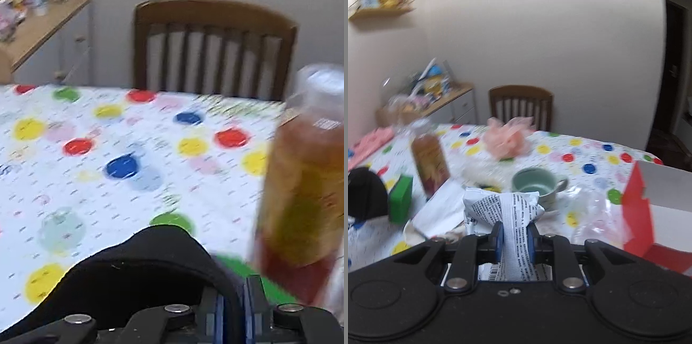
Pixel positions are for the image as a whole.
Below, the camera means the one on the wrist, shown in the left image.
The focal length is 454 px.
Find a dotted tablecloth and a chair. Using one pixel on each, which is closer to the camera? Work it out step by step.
Dotted tablecloth: at (90, 161), depth ≈ 49.0 cm
Chair: at (214, 47), depth ≈ 123.9 cm
Comparison: 49.0 < 123.9
Answer: dotted tablecloth
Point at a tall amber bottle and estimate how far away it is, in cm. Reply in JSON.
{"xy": [311, 186], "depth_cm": 26.9}
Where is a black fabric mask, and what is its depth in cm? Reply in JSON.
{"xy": [139, 265], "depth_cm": 13.7}
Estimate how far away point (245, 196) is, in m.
0.469
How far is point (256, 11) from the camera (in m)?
1.143
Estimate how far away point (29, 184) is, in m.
0.442
